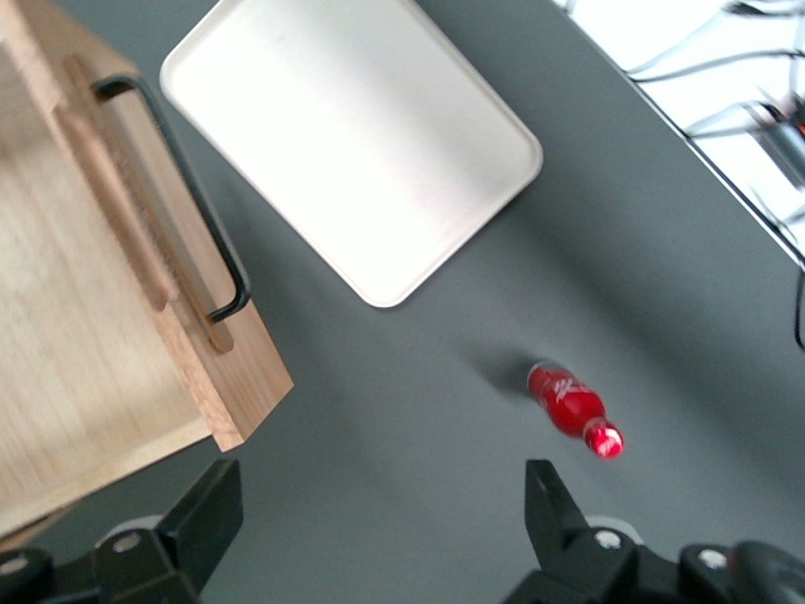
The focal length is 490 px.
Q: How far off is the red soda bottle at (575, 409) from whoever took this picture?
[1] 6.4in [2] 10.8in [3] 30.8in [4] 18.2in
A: 4
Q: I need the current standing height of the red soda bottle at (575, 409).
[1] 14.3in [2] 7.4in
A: 2
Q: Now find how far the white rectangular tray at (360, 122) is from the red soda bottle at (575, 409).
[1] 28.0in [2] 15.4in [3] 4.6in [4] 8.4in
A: 2
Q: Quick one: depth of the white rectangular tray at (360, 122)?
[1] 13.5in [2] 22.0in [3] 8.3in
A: 2
